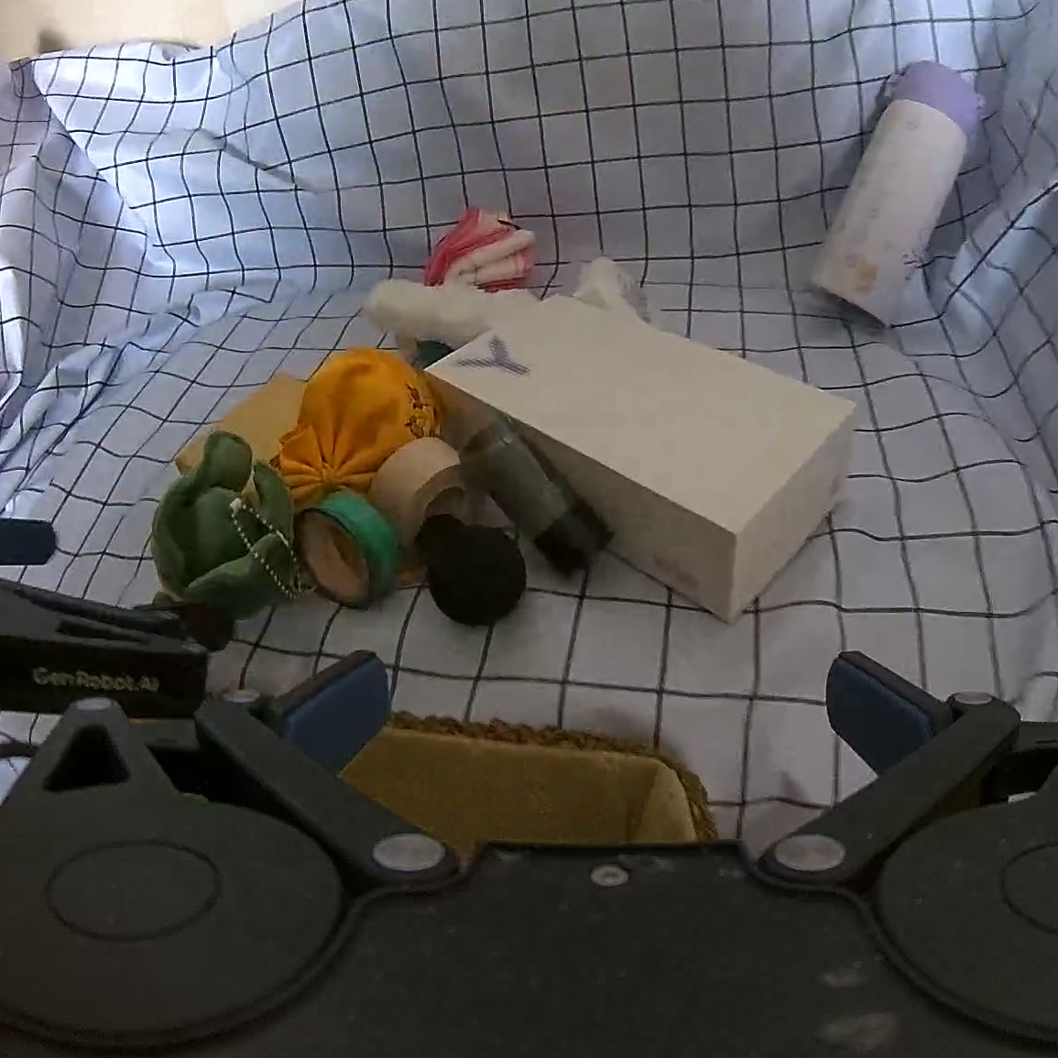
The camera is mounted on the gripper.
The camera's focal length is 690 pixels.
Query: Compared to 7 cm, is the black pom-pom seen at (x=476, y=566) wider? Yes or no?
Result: no
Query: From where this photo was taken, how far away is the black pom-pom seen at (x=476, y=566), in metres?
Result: around 0.252 m
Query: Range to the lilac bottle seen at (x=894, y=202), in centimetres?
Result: around 37.1 cm
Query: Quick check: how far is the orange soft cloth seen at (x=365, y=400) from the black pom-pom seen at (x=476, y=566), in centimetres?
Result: around 9.3 cm
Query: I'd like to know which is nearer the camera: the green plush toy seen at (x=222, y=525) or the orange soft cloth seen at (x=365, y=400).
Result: the green plush toy
